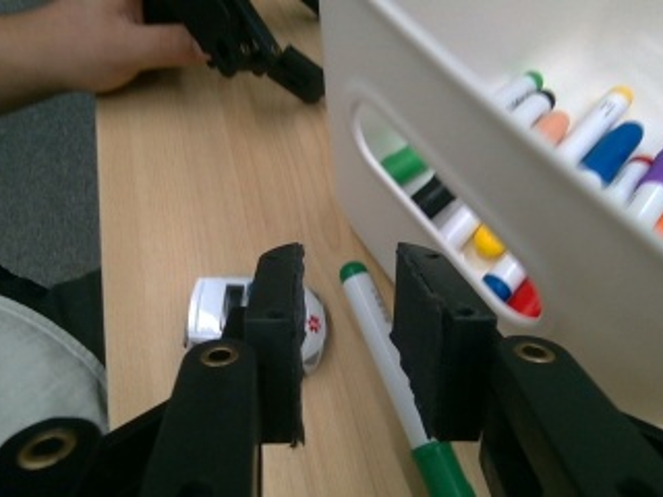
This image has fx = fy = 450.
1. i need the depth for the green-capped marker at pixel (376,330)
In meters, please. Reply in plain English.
The z-distance from the camera to the green-capped marker at pixel (376,330) is 0.210m.
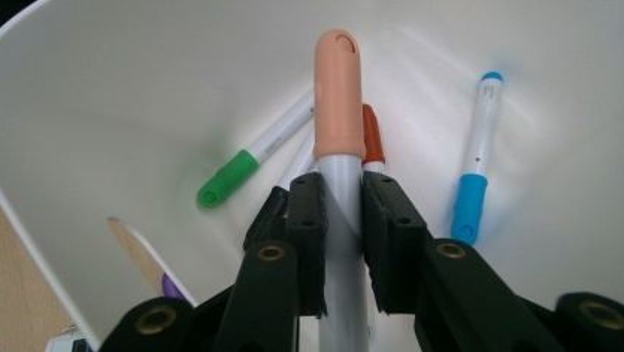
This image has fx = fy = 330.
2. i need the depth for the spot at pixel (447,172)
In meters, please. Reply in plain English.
The z-distance from the camera to the spot at pixel (447,172) is 0.233m.
